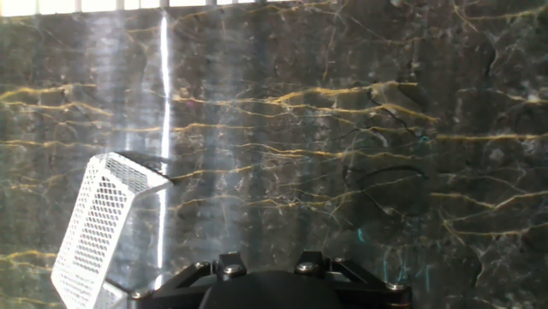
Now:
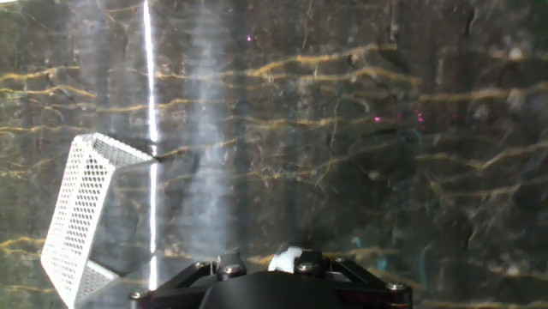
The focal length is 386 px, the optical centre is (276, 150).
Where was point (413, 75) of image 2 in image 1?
[431, 113]
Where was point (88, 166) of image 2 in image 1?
[105, 189]
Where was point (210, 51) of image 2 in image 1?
[230, 78]
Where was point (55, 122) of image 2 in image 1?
[68, 138]
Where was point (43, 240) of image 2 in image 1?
[53, 255]
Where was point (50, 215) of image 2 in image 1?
[63, 232]
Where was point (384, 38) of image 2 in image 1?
[404, 74]
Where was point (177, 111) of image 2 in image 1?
[194, 134]
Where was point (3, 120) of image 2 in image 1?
[16, 133]
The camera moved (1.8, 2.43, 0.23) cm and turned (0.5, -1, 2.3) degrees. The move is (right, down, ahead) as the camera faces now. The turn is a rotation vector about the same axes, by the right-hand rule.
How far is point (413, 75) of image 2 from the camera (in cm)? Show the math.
In image 1: (431, 113)
Lens distortion: small
Corrected for the turn = (431, 113) rotated by (-0.5, 1, -2.3) degrees = (437, 110)
Shift in y = 110 - 75 = 35 px
Pixels from centre = 110 - 150 = -40 px
Depth = (focal length * move down - pixels from centre * move ahead) / shift = (386 * 2.43 - (-40) * 0.23) / 35 = (937.98 - (-9.2)) / 35 = 947.18 / 35 = 27.1 cm
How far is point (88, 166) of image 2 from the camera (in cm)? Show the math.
In image 1: (105, 189)
Lens distortion: small
Corrected for the turn = (105, 189) rotated by (-0.5, 1, -2.3) degrees = (115, 199)
Shift in y = 199 - 166 = 33 px
Pixels from centre = 199 - 150 = 49 px
Depth = (focal length * move down - pixels from centre * move ahead) / shift = (386 * 2.43 - 49 * 0.23) / 33 = (937.98 - 11.27) / 33 = 926.71 / 33 = 28.1 cm
